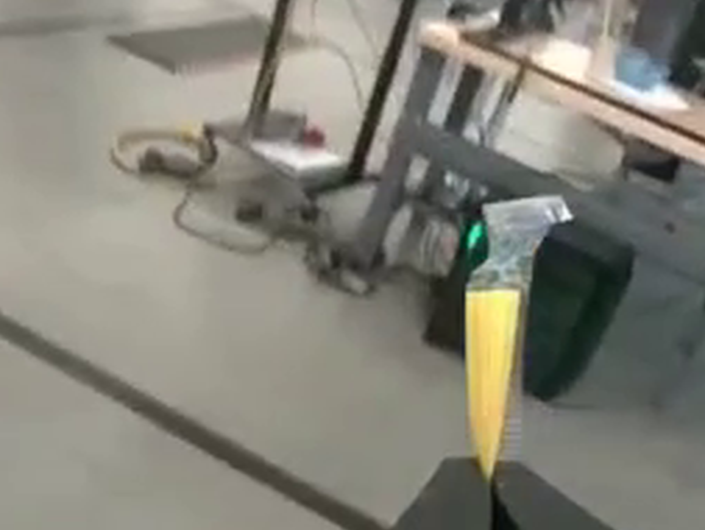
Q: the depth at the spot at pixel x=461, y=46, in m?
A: 2.698 m
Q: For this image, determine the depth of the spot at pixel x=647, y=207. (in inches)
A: 114.0 in
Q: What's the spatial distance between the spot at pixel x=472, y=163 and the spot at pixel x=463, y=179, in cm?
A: 20.1 cm
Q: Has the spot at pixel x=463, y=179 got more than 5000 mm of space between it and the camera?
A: No
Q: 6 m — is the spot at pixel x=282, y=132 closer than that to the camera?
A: Yes
